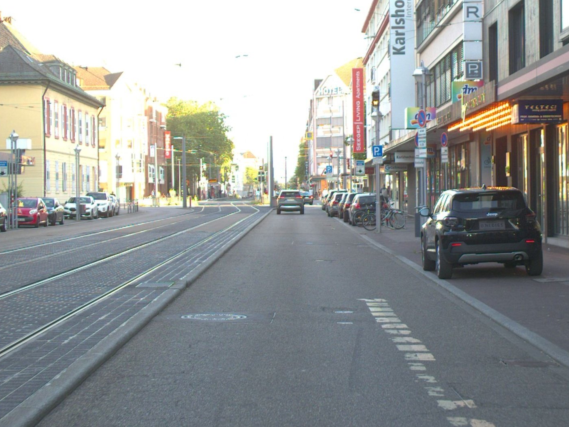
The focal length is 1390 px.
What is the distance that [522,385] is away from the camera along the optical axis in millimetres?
11051

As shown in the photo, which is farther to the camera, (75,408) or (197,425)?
(75,408)

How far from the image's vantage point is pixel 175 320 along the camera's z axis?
1603 centimetres

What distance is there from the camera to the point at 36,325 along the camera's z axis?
15.0 meters

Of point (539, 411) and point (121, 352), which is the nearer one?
point (539, 411)

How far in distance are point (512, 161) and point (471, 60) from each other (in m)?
9.82

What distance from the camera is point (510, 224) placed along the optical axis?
23.2m

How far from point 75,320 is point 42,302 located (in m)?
2.93

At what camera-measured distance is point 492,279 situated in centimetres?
2331

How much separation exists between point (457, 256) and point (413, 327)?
7874 millimetres

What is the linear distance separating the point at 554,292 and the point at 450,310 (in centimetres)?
277

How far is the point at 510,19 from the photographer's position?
41927 millimetres

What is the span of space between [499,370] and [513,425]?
2.92 meters

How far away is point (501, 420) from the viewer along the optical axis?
931cm

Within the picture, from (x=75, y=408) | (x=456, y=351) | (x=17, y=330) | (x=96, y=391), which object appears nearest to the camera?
(x=75, y=408)

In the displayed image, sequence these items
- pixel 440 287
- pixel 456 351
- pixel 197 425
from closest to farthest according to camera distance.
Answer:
pixel 197 425
pixel 456 351
pixel 440 287

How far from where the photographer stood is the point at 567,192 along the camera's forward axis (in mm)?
35475

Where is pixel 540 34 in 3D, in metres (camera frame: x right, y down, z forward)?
(6.78, -4.70, 36.64)

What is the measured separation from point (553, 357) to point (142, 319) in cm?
467

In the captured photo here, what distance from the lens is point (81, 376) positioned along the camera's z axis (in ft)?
35.4

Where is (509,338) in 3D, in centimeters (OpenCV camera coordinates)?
(237, 131, 1461)

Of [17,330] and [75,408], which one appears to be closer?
[75,408]

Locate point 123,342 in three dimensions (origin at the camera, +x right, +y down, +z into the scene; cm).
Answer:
(-151, 120, 1304)
